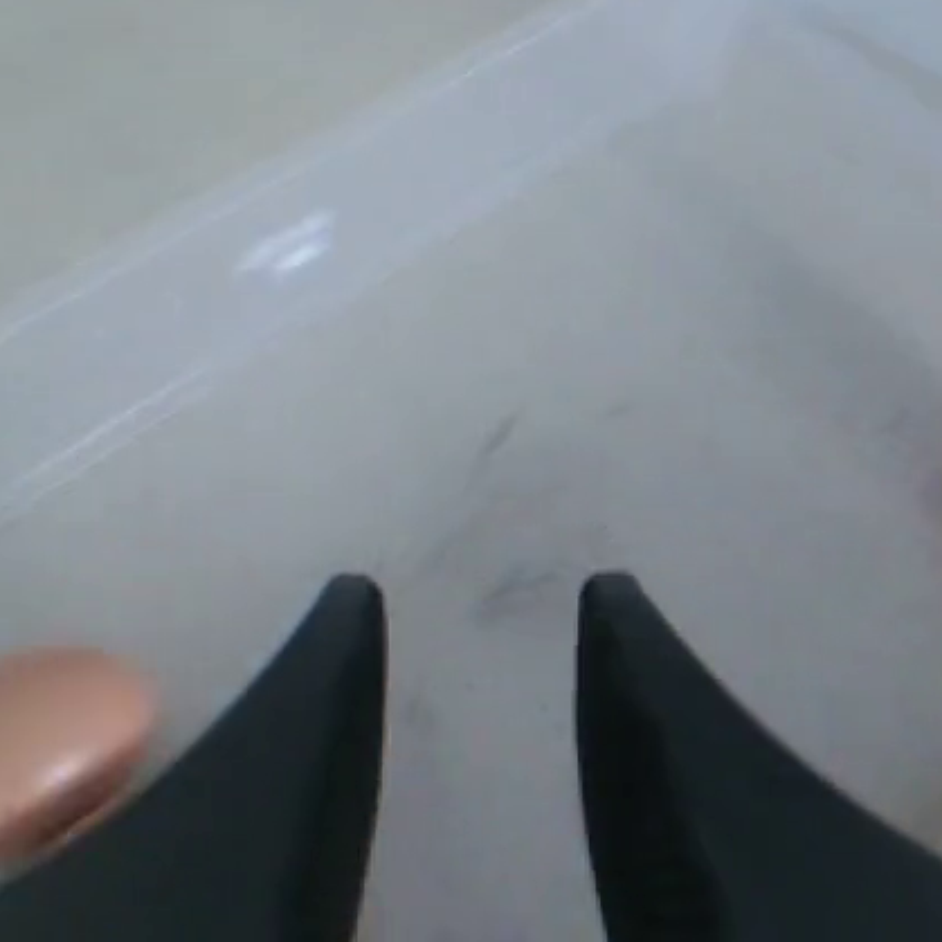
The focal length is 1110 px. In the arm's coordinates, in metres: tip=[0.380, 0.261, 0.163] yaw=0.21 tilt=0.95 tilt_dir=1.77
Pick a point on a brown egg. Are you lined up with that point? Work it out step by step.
Brown egg: pixel (7, 761)
Going straight down, the gripper lands at: (464, 897)
Offset right in the image ≈ -0.097 m
Offset up in the image ≈ 0.021 m
Image right, in the arm's axes = (cos(yaw), sin(yaw)) = (cos(0.21), sin(0.21)) = (0.978, 0.208)
Image up, in the arm's axes = (-sin(yaw), cos(yaw)) = (-0.208, 0.978)
Move = offset right × image right + offset up × image up = -0.097 × (0.978, 0.208) + 0.021 × (-0.208, 0.978) = (-0.099, 0.000) m
New position = tip + move = (0.380, 0.261) + (-0.099, 0.000) = (0.281, 0.261) m
Length of the move = √((-0.099)² + 0.000²) = 0.099 m
Lined up (within 0.02 m)? 0.099 ≥ 0.02, so no
